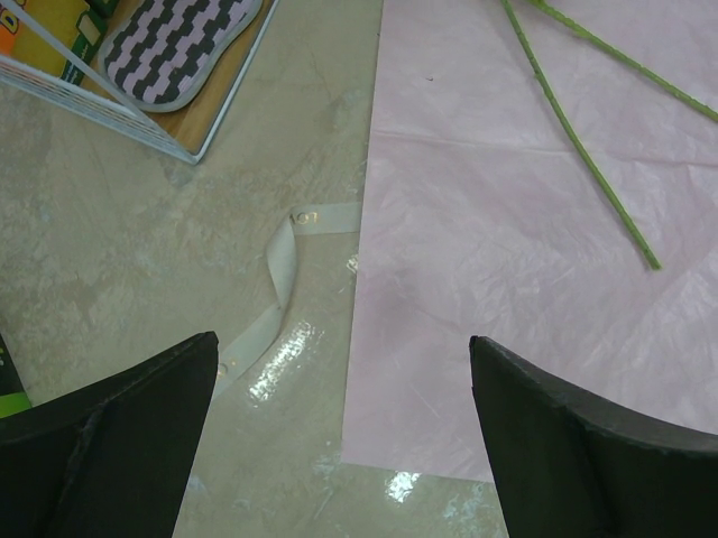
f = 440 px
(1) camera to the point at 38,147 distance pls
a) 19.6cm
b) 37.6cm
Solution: b
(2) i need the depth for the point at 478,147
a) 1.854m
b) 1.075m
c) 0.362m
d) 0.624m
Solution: c
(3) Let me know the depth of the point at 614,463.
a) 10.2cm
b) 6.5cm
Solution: b
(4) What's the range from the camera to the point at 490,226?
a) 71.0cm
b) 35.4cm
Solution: b
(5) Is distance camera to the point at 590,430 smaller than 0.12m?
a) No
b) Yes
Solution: b
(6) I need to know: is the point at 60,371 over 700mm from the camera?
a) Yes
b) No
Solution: b
